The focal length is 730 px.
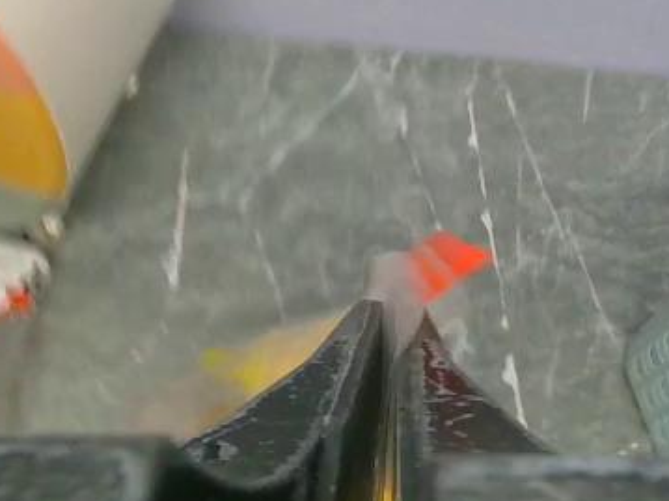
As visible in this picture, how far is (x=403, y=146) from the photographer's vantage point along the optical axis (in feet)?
1.861

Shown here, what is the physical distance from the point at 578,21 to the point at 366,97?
19.3 centimetres

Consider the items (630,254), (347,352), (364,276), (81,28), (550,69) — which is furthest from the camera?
(550,69)

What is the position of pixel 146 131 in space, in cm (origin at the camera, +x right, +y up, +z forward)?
(-13.4, 8.6, 54.1)

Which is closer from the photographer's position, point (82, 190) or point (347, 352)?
point (347, 352)

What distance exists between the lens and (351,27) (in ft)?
1.951

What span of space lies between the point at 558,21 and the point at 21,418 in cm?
48.8

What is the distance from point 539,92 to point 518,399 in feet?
0.912

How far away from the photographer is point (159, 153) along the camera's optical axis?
1.752 feet

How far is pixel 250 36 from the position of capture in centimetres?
59.7

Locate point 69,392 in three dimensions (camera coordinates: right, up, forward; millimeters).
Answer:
(-154, -83, 449)

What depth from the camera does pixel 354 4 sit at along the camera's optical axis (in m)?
0.572

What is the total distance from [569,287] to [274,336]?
21.9 centimetres

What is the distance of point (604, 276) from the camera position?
21.12 inches

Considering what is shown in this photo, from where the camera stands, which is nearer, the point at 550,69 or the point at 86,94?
the point at 86,94

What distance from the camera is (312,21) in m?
0.588

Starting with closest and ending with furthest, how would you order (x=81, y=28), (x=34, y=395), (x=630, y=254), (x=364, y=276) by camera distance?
(x=81, y=28)
(x=34, y=395)
(x=364, y=276)
(x=630, y=254)

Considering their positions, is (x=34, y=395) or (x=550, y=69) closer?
(x=34, y=395)

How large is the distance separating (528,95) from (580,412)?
0.275 meters

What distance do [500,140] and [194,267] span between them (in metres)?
0.263

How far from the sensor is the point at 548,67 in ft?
2.070

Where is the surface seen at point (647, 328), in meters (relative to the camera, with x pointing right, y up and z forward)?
(0.212, -0.053, 0.475)

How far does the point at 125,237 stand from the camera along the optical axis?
500 millimetres
